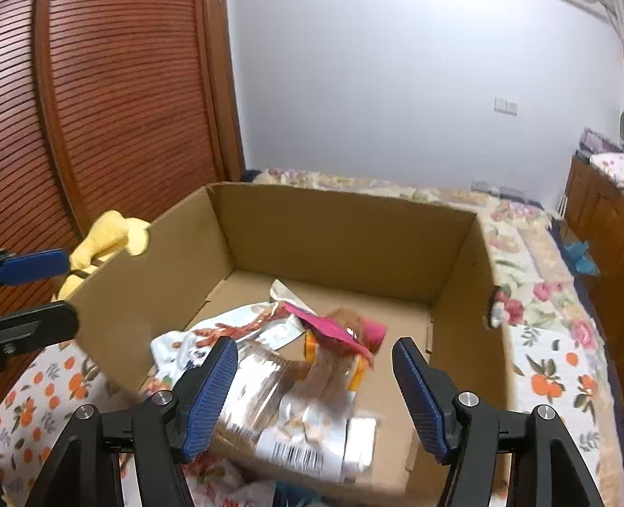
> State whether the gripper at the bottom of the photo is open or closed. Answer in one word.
Open
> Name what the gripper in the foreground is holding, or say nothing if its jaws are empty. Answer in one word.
Nothing
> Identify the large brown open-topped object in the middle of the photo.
It is a cardboard box.
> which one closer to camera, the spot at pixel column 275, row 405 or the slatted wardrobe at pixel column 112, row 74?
the spot at pixel column 275, row 405
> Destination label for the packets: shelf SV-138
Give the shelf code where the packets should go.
The packets should go to shelf SV-138.
